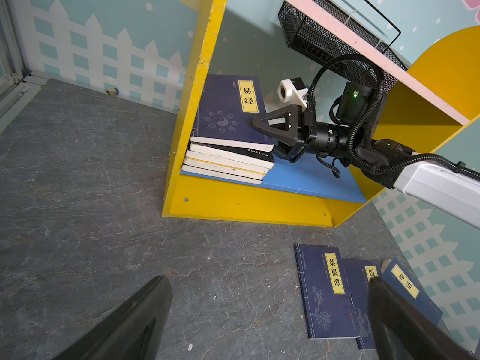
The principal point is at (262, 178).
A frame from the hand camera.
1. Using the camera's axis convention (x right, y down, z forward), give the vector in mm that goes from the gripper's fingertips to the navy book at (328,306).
(139, 230, 360)
